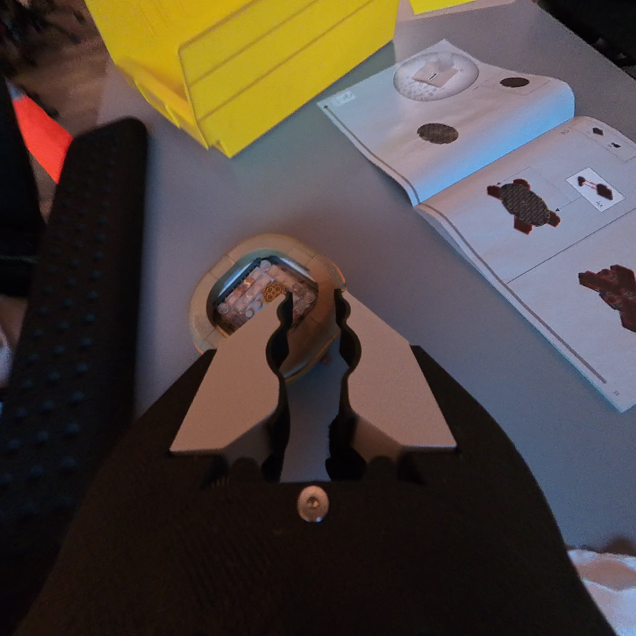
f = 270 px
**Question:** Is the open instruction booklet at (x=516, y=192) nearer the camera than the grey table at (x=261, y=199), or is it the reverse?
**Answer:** the open instruction booklet

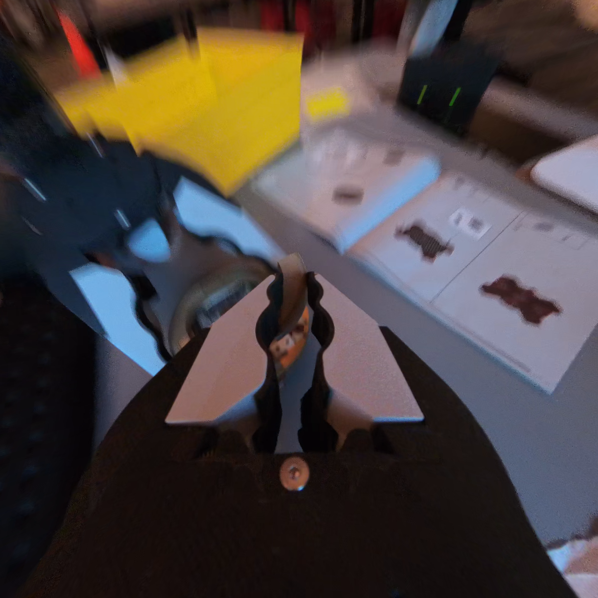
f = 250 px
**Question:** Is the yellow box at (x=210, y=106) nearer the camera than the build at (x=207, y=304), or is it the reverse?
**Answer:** the build

